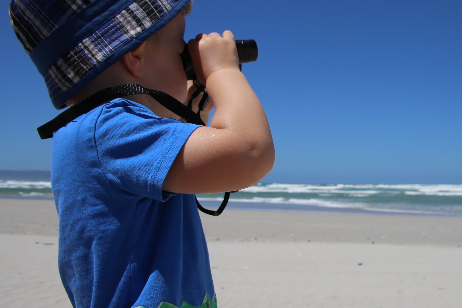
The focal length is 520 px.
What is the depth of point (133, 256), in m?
0.55
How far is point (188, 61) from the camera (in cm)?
65.1
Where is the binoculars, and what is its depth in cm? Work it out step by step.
Pixel: (242, 54)
Edges: (184, 65), (258, 48)
Size in pixels = √((258 - 184)² + (65 - 48)²) = 76 px
Real size ≈ 10.1 cm
Depth = focal length · real size / size in pixels = 520 · 10.1 / 76 = 69.1 cm
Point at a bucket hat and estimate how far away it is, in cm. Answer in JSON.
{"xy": [89, 13], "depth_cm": 58.9}
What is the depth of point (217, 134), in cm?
53.2
